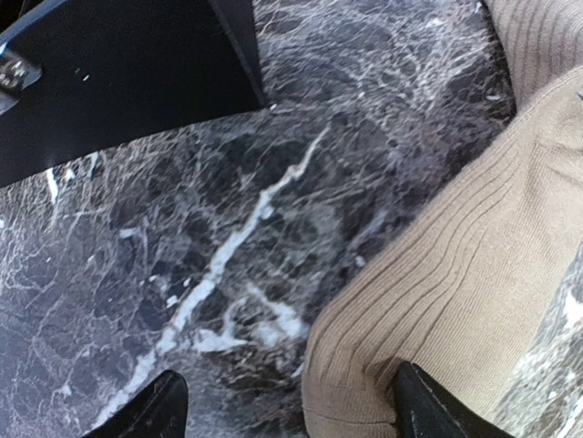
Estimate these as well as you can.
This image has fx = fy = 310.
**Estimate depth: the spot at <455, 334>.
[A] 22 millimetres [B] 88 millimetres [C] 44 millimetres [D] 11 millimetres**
[B]

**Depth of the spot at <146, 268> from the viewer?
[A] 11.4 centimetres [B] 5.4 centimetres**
[A]

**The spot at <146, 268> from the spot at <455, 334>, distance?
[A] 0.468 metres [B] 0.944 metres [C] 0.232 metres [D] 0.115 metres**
[D]

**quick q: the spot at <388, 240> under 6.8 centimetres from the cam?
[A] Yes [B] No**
[B]

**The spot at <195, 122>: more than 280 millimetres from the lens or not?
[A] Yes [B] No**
[B]

